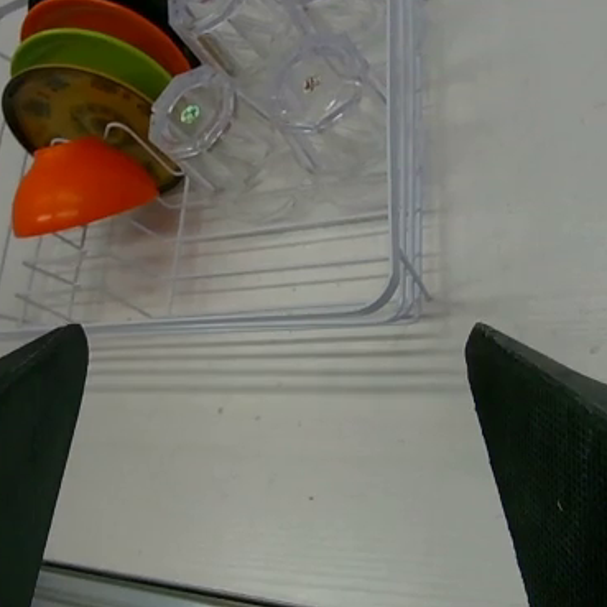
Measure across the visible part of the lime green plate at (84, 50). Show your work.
Physical size ≈ 11.6 cm
Edges: (18, 47), (166, 73)
Size in the image = √((166 - 18)² + (73 - 47)²) = 150 px
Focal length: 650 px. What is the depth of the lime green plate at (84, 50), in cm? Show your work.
Distance from the camera = focal length × physical size / size in the image = 650 × 11.6 / 150 = 50.3 cm
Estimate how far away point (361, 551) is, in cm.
38.0
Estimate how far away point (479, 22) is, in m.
0.455
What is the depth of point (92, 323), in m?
0.552
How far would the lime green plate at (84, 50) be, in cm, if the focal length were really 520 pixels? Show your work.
Distance from the camera = focal length × physical size / size in the image = 520 × 11.6 / 150 = 40.2 cm
